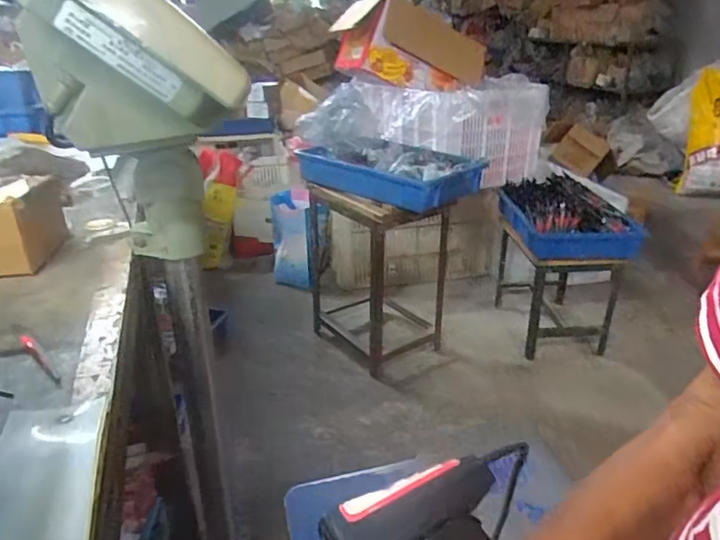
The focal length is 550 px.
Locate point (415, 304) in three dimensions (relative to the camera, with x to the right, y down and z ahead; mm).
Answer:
(196, 119, 1893)

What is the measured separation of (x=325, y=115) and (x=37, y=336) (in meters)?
1.10

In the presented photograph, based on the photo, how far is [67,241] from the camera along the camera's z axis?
0.59m

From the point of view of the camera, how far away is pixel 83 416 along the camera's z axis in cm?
33.2

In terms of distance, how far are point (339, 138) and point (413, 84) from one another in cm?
44.2

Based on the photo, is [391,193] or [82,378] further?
[391,193]

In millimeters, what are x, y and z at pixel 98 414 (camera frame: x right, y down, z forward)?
(-157, 87, 335)

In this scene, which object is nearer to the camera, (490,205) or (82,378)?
(82,378)

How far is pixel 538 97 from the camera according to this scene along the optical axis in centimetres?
175.2

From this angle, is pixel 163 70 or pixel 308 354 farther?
pixel 308 354

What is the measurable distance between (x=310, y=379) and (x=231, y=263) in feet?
2.60

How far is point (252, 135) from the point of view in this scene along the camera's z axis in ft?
8.59

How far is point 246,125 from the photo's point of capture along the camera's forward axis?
2515 millimetres

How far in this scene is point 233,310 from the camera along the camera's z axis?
64.22 inches

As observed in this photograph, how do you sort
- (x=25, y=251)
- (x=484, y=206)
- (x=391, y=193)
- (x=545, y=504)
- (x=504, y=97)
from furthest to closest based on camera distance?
(x=484, y=206)
(x=504, y=97)
(x=391, y=193)
(x=545, y=504)
(x=25, y=251)

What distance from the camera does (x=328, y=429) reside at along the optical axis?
4.022ft

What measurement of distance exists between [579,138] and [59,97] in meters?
2.43

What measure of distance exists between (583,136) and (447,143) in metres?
1.20

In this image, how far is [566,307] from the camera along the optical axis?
1.77 meters

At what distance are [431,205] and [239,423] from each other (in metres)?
0.65

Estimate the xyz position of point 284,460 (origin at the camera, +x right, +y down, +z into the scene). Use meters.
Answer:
(-0.158, 0.402, 1.160)

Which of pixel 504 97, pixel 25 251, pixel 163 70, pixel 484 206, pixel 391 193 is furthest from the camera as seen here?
pixel 484 206

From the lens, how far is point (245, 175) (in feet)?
7.02
